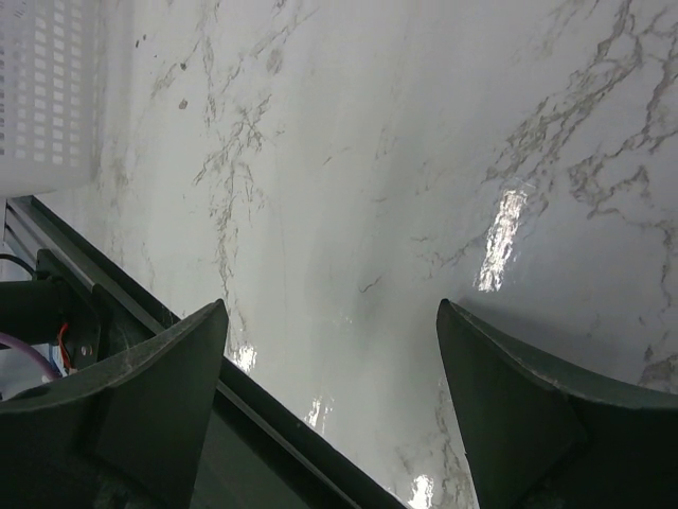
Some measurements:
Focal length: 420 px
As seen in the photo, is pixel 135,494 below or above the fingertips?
below
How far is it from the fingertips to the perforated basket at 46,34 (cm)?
roughly 35.2 cm
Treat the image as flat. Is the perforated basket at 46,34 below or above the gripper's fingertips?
above
